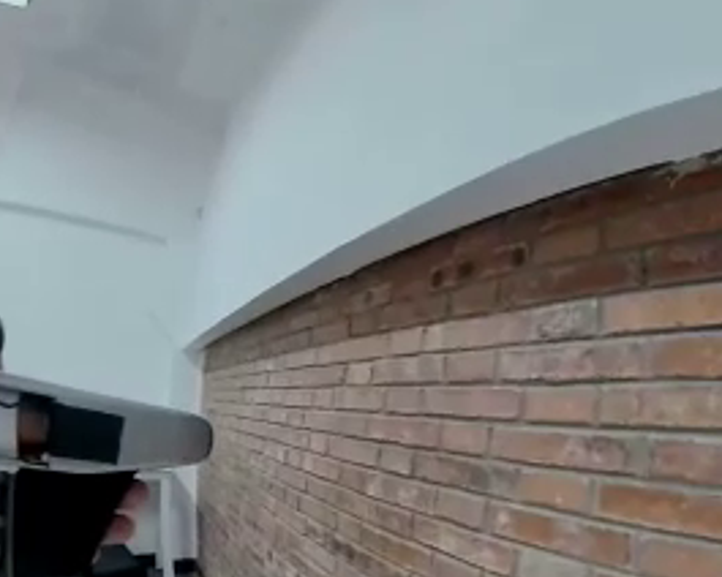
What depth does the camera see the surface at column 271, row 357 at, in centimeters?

About 147.0 cm from the camera.

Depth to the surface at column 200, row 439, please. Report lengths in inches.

The camera is 7.6 in from the surface at column 200, row 439.

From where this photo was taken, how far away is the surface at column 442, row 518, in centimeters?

It's about 58.5 cm away.

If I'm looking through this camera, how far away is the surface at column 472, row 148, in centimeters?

About 53.2 cm.

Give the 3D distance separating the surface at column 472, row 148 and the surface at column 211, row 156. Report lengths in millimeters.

approx 2917 mm

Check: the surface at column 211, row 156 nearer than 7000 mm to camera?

yes

